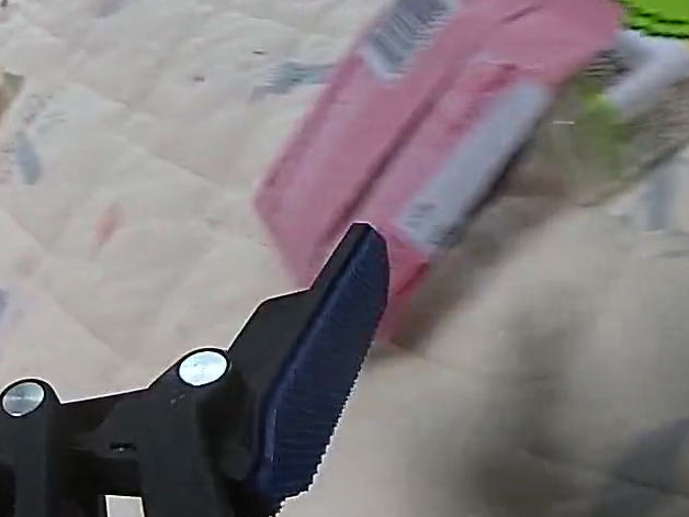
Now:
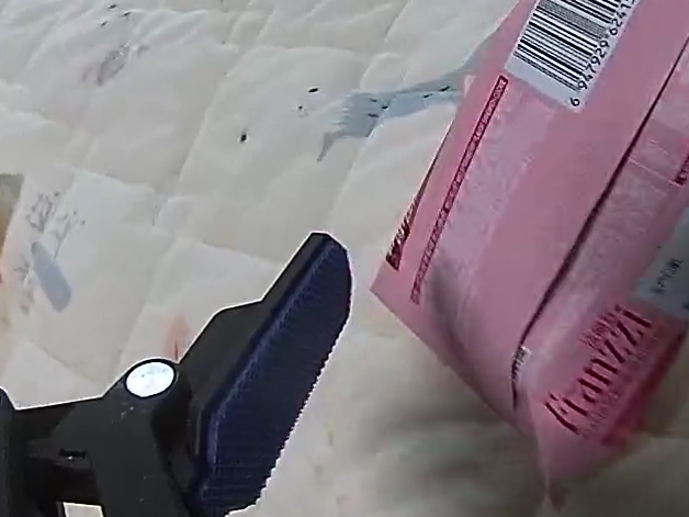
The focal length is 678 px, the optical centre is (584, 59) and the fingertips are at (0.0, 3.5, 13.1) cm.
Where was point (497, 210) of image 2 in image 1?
[331, 150]
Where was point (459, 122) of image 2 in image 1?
[327, 87]
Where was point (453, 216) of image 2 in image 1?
[309, 154]
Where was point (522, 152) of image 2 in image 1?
[354, 111]
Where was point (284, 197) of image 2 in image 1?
[216, 128]
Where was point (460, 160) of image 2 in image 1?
[320, 113]
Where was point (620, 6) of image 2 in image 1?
[436, 20]
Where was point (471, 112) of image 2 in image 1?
[334, 80]
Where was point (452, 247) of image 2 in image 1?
[304, 175]
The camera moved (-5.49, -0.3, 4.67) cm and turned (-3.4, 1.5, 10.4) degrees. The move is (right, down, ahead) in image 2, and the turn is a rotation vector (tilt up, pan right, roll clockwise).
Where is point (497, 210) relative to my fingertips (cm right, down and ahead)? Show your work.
Same point in image 1: (331, 150)
Lens distortion: too large to triangulate
Estimated depth ≈ 13.8 cm
Right of the camera = (x - centre x) · depth / focal length = (497 - 584) · 13.8 / 678 = -1.8 cm
Down from the camera = (y - centre y) · depth / focal length = (210 - 59) · 13.8 / 678 = 3.1 cm
Offset = (right, down, depth) - fingertips = (-1.8, 3.1, 13.8) - (0.0, 3.5, 13.1) = (-1.8, -0.4, 0.7) cm
Between the fingers? maybe
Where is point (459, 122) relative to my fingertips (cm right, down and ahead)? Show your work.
Same point in image 1: (327, 87)
Lens distortion: too large to triangulate
Estimated depth ≈ 15.1 cm
Right of the camera = (x - centre x) · depth / focal length = (459 - 584) · 15.1 / 678 = -2.8 cm
Down from the camera = (y - centre y) · depth / focal length = (122 - 59) · 15.1 / 678 = 1.4 cm
Offset = (right, down, depth) - fingertips = (-2.8, 1.4, 15.1) - (0.0, 3.5, 13.1) = (-2.8, -2.1, 2.0) cm
Between the fingers? no
